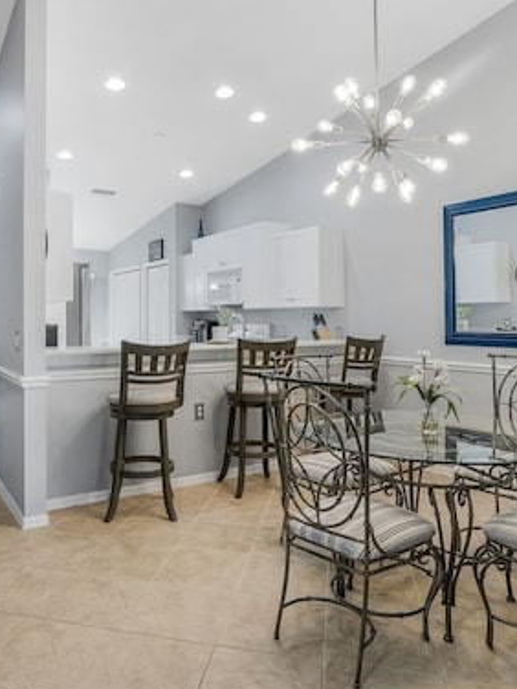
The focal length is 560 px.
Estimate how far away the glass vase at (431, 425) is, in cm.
232.6
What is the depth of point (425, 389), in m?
2.32
